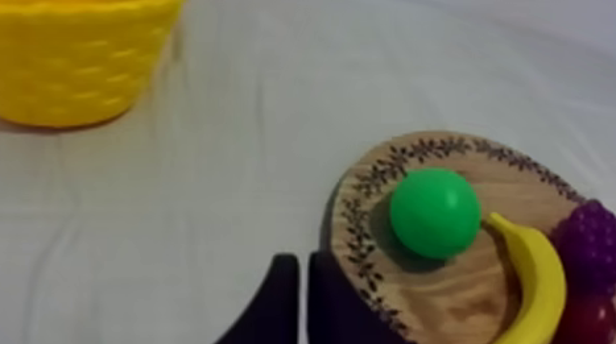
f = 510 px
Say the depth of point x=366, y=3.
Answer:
70.3 cm
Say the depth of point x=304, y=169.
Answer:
42.5 cm
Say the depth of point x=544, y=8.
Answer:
79.9 cm
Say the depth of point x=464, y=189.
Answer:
36.4 cm
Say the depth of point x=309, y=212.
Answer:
39.1 cm
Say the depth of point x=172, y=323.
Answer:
29.5 cm
